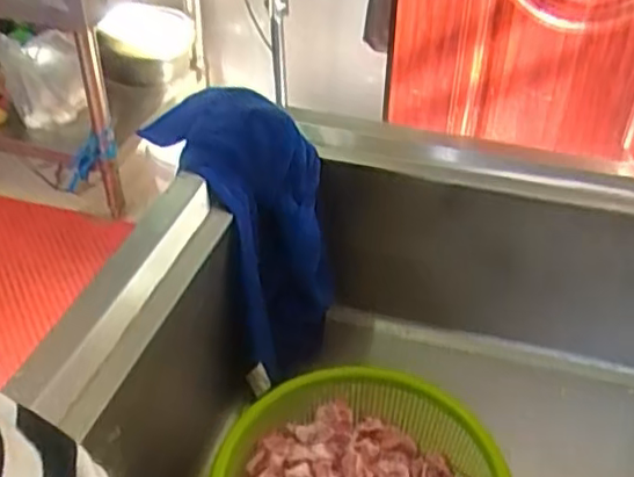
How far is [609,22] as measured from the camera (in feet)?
5.338

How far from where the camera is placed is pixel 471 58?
1.684m

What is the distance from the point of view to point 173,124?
894mm

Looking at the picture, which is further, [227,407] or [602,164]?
[227,407]

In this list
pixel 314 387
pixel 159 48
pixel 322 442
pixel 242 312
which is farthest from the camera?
pixel 159 48

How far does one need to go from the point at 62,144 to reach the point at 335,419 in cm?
131.6

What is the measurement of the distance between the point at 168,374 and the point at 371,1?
3.802 ft

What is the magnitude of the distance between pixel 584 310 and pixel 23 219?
1.567 meters

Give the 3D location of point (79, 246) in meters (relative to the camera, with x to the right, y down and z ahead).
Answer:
(-0.612, 0.021, 1.944)

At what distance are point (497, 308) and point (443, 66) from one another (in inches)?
33.32

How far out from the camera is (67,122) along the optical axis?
1.886 m

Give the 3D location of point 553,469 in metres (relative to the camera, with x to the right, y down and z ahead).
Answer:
(0.275, 0.268, 0.857)

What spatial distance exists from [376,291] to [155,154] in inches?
34.50

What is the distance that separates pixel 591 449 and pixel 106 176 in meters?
1.407

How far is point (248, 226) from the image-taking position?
0.844 meters

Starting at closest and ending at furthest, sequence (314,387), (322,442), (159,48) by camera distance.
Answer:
(322,442) → (314,387) → (159,48)

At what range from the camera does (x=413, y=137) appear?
2.892 feet

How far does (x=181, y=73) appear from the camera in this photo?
2034 millimetres

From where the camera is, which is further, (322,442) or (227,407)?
(227,407)

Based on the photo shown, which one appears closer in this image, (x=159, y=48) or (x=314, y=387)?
(x=314, y=387)

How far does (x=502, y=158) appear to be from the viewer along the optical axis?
85.7cm

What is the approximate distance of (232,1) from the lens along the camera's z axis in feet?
6.806

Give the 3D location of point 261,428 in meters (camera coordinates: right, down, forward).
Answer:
(-0.060, 0.204, 0.804)
